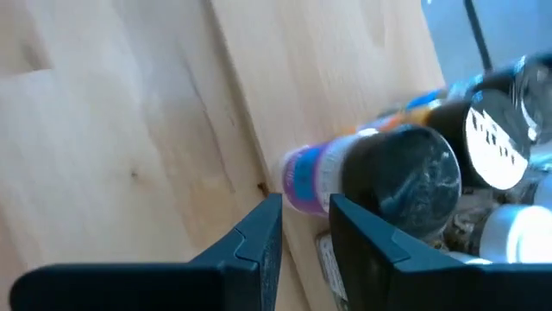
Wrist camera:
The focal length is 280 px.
1. From this vantage point, how far off is the spot at pixel (231,199), in mm?
234mm
2. Which object, the spot at pixel (117,269) or the spot at pixel (129,53), has more distance to the camera?
the spot at pixel (129,53)
3. Would you say the spot at pixel (396,64) is behind the spot at pixel (257,246), depth-wise, from the camera's view?
yes
4. Depth of the spot at pixel (511,135) from the viewer, in mm?
126mm
5. Estimate the distance from the camera to the spot at pixel (370,205). I need it in mm.
105mm
